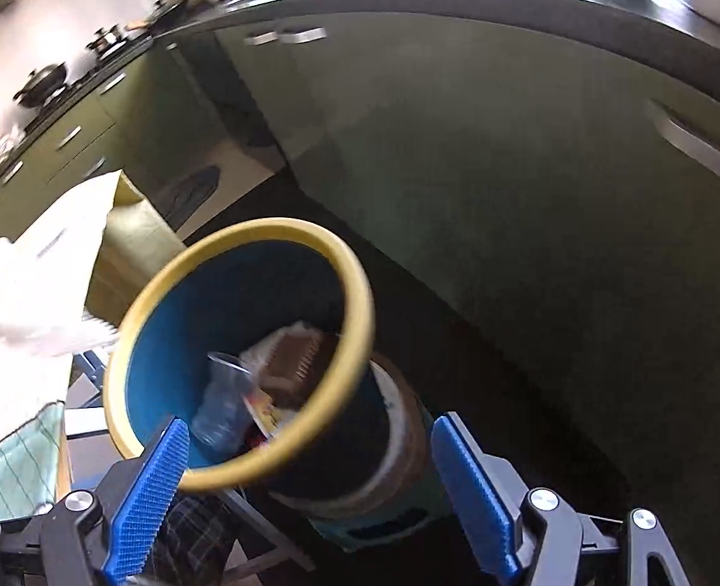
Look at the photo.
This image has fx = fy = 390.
Find the bin. Give the pixel, then the depth in millimetres.
[353, 298], 245 millimeters

